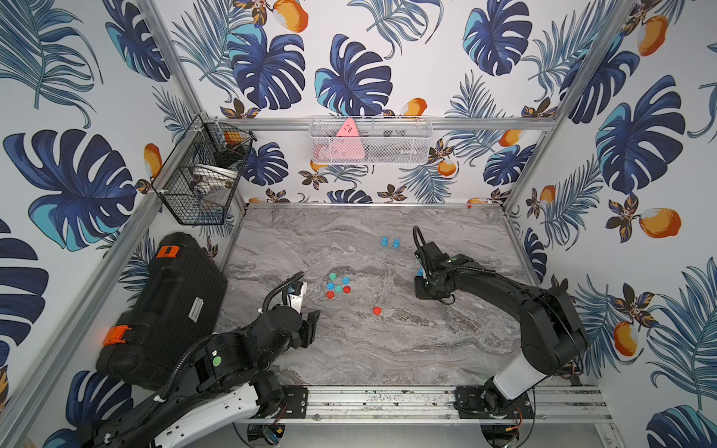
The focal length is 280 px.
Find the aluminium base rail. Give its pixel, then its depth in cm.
(327, 403), 77.3 cm
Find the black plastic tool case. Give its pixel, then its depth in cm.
(180, 304), 72.6 cm
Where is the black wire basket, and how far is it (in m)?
(198, 185), 0.847 m
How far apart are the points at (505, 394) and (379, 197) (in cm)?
86.3
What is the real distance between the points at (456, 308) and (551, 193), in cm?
53.7
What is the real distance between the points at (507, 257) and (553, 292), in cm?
62.1
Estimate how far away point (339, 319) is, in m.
0.915
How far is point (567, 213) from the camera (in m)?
0.914
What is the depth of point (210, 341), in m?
0.490
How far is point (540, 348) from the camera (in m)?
0.466
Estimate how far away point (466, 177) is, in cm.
116.1
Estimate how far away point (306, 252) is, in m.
1.084
